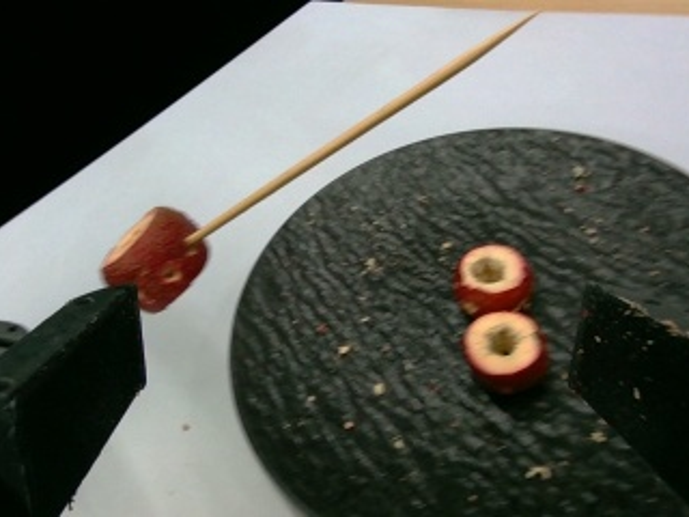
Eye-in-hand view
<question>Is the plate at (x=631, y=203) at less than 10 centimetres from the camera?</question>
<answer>No.</answer>
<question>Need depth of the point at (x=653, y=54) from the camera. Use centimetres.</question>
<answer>It's 28.7 centimetres away.</answer>
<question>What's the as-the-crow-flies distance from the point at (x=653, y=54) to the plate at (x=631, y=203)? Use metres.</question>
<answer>That's roughly 0.143 metres.</answer>
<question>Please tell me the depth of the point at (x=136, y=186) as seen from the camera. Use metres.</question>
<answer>The camera is 0.400 metres from the point at (x=136, y=186).</answer>
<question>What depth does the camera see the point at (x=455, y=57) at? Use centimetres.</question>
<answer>Around 36.1 centimetres.</answer>
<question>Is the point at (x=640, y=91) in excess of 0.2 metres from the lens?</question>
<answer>Yes.</answer>
